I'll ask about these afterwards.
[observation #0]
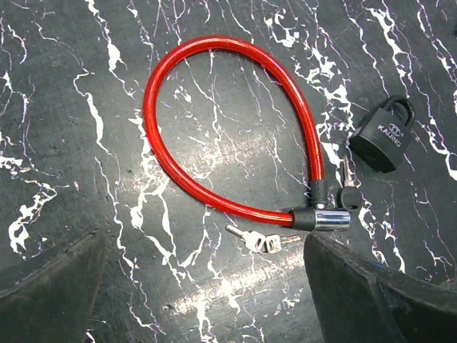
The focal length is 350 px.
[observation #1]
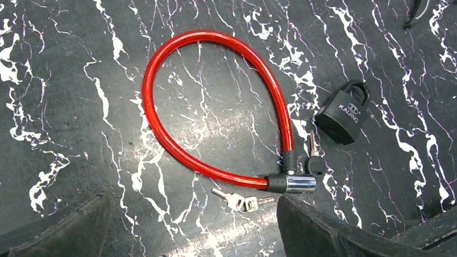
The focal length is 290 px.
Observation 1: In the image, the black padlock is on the right.
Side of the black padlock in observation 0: right.
